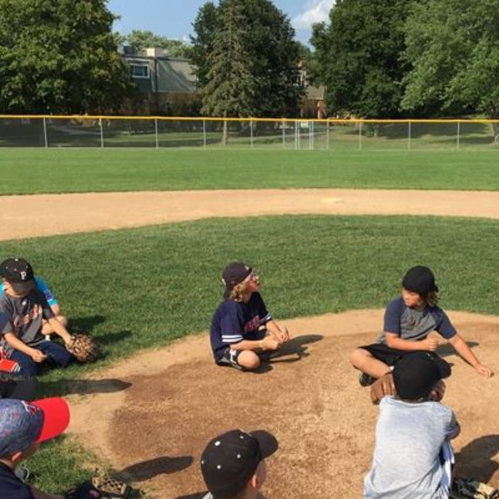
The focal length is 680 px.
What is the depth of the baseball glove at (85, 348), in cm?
577.7
